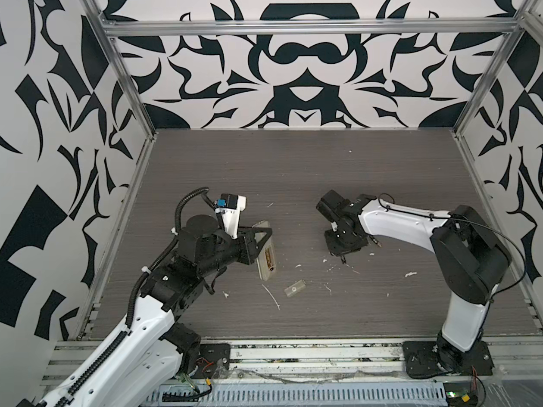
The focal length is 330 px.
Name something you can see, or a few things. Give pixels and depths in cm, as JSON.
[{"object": "remote battery cover beige", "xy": [300, 285], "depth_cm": 86.6}]
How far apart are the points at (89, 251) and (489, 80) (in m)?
1.341
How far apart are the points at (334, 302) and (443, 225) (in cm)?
43.7
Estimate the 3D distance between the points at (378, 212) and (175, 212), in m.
0.375
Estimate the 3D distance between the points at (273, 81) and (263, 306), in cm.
70.4
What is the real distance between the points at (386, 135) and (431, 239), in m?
0.771
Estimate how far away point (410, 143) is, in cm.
123.2
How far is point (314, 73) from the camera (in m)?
1.100
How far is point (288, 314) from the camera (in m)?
0.825
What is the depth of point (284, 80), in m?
1.116
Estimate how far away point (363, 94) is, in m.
1.164
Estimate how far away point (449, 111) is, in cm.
122.0
